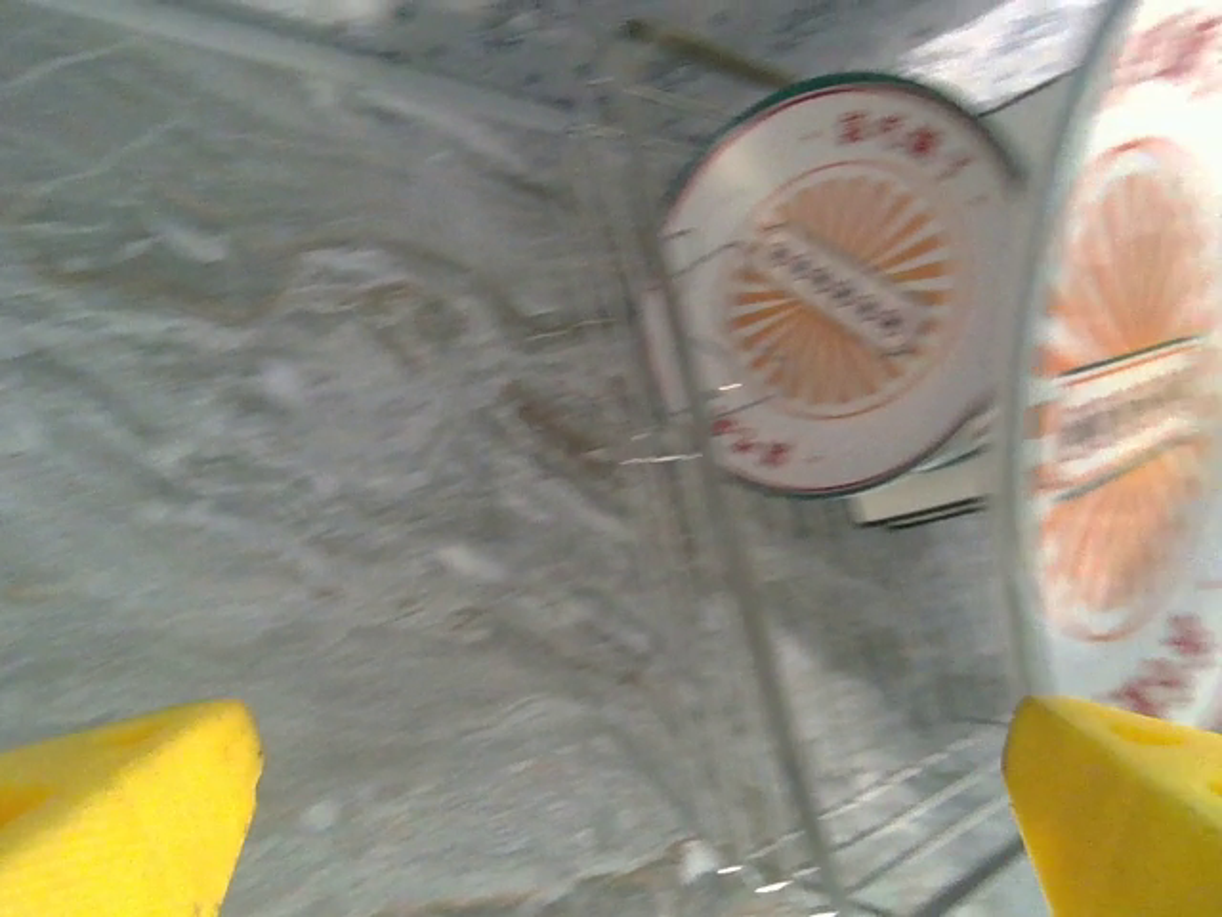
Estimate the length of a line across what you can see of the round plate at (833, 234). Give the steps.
Physical size ≈ 20.0 cm
Edge pixels: (808, 494), (855, 74)
Apparent size = √((855 - 808)² + (494 - 74)²) = 423 px
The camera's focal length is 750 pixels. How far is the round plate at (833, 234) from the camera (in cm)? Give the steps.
Depth = focal length × physical size / apparent size = 750 × 20.0 / 423 = 35.5 cm
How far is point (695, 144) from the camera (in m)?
0.52
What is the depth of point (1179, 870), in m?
0.07
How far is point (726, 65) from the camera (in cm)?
38.9
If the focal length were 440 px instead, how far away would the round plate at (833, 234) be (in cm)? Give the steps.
Depth = focal length × physical size / apparent size = 440 × 20.0 / 423 = 20.8 cm
